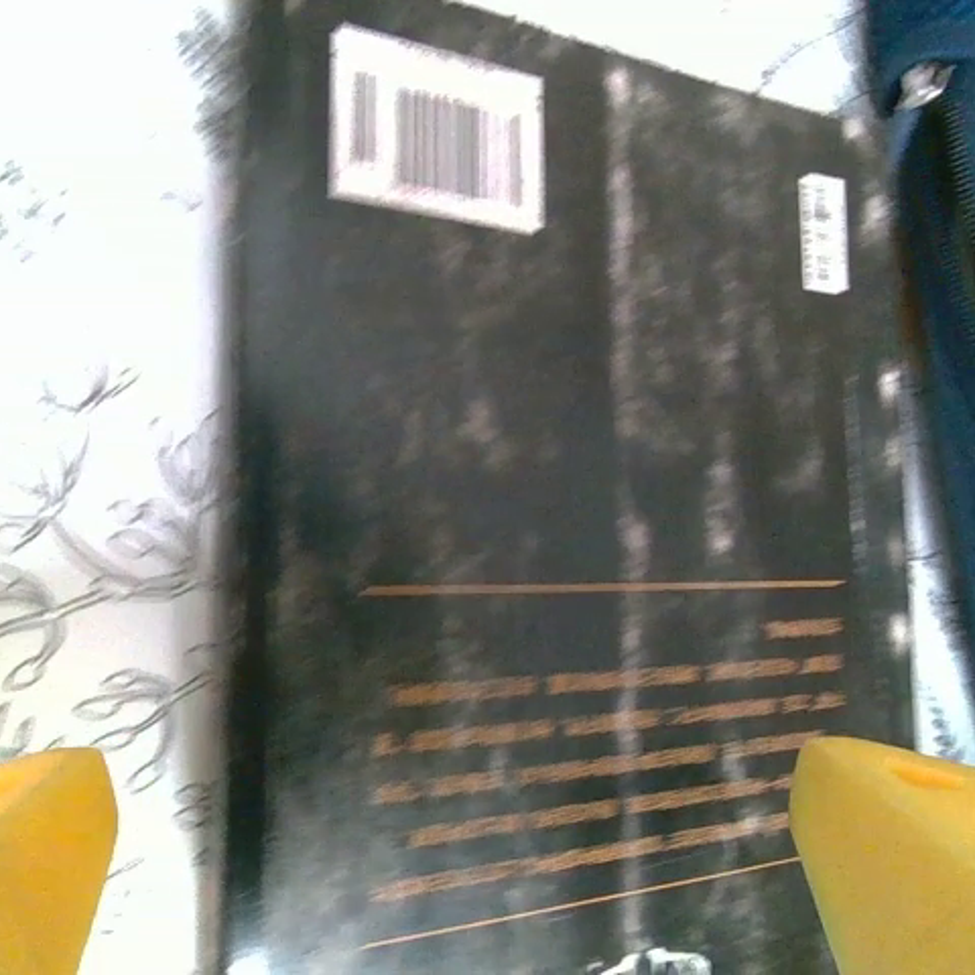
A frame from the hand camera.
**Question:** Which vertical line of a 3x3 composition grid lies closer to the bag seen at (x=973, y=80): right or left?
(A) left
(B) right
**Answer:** B

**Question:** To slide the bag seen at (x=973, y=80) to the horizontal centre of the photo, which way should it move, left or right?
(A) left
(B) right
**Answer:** A

